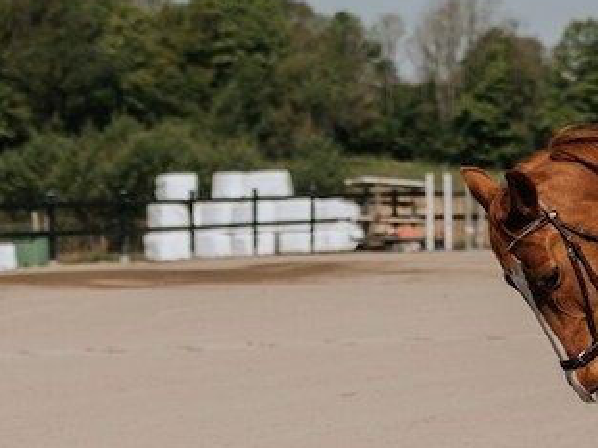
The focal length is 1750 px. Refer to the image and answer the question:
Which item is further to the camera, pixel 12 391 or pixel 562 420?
pixel 12 391

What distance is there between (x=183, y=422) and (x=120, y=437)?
838mm

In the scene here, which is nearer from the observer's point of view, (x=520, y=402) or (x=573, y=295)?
(x=573, y=295)

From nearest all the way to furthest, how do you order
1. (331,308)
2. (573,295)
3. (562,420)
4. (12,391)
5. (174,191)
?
(573,295) < (562,420) < (12,391) < (331,308) < (174,191)

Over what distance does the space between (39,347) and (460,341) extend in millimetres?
4502

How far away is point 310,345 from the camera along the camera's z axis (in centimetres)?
1886

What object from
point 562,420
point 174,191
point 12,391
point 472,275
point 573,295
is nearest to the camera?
point 573,295

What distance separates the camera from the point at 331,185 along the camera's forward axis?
5100cm

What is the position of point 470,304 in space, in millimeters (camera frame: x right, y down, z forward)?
(2343, 1112, 24040)

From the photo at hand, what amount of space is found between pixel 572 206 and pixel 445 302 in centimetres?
1966

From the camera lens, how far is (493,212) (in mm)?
4939

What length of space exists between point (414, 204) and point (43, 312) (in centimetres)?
2540

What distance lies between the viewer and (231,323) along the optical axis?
21921 millimetres

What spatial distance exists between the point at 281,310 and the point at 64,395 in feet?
30.4

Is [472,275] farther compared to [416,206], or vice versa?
[416,206]

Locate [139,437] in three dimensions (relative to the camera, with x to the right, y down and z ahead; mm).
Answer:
(-1074, 1453, 12181)

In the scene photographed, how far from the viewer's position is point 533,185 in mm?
4785

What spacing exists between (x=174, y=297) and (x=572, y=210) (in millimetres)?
22252

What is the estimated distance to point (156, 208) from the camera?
40568mm

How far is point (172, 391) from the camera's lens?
1491 cm

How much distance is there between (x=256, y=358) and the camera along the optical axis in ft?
57.7

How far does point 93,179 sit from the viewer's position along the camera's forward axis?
4816cm

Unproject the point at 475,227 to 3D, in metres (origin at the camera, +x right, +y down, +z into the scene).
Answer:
(4.80, 0.11, 47.62)
